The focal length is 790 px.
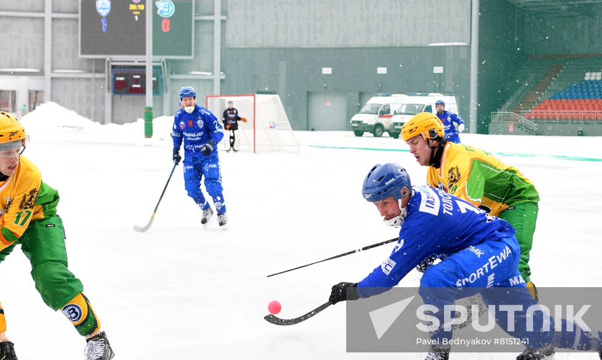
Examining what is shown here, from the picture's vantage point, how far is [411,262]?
3.40 meters

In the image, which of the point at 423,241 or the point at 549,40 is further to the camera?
the point at 549,40

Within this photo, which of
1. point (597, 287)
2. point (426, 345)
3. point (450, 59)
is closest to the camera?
point (426, 345)

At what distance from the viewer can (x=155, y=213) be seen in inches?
335

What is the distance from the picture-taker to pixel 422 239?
3.38 m

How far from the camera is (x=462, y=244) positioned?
11.6 ft

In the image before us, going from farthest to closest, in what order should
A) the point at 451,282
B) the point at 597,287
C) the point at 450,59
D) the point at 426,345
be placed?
the point at 450,59 > the point at 597,287 > the point at 426,345 > the point at 451,282

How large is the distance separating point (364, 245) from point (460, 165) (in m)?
3.27

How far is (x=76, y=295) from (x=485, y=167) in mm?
2224

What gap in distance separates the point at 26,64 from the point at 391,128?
18742 mm

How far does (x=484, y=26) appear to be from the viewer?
112 feet

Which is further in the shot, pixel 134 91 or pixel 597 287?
pixel 134 91

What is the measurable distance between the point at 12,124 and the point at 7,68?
36.8 metres

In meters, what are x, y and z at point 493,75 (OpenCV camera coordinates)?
(8.78, -4.75, 35.50)

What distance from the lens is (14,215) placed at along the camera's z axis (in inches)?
139

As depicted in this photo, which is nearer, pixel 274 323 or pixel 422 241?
pixel 422 241

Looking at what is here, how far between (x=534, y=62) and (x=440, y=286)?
36.6 metres

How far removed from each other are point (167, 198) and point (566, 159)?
12.0m

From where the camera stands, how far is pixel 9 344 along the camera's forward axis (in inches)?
144

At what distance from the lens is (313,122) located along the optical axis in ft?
122

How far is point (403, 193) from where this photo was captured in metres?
3.33

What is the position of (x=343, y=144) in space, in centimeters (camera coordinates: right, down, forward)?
(141, -119, 2600)

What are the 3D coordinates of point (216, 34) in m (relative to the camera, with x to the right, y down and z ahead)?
(-4.01, -6.90, 37.26)
